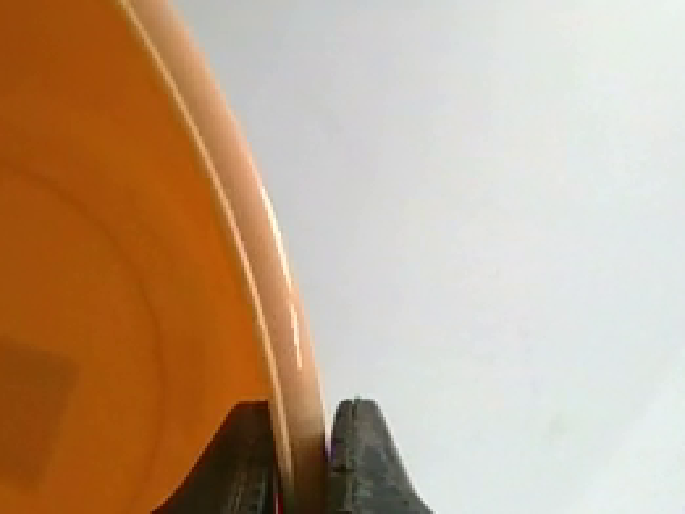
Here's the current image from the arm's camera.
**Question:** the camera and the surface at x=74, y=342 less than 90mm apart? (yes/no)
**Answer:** no

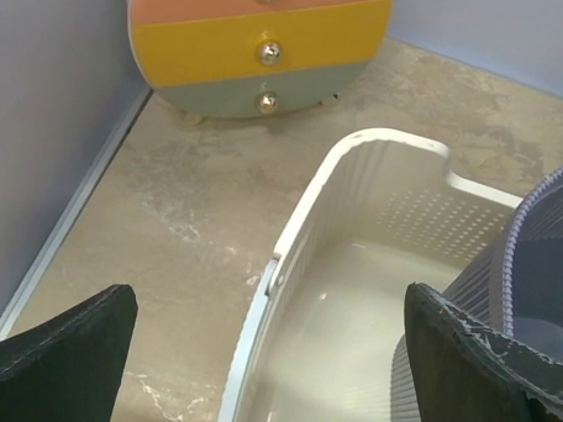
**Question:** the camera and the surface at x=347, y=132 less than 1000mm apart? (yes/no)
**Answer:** yes

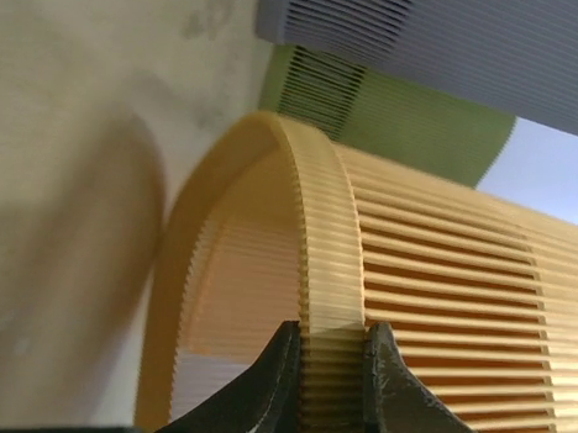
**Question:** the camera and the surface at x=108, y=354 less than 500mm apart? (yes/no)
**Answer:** yes

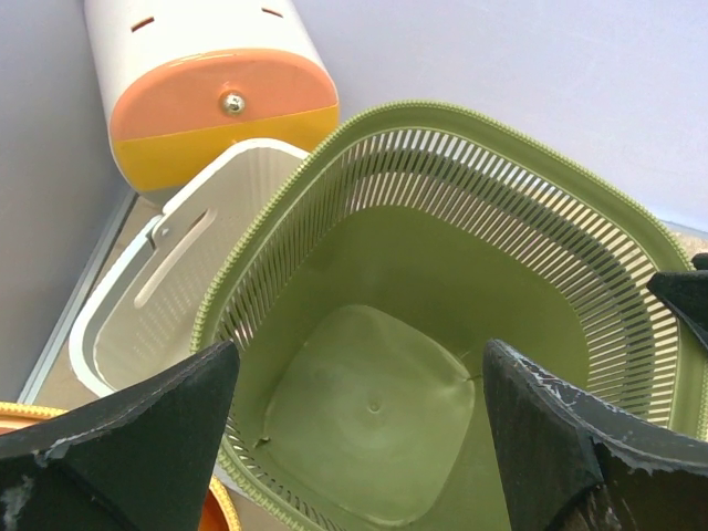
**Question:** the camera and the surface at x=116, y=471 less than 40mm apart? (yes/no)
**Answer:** no

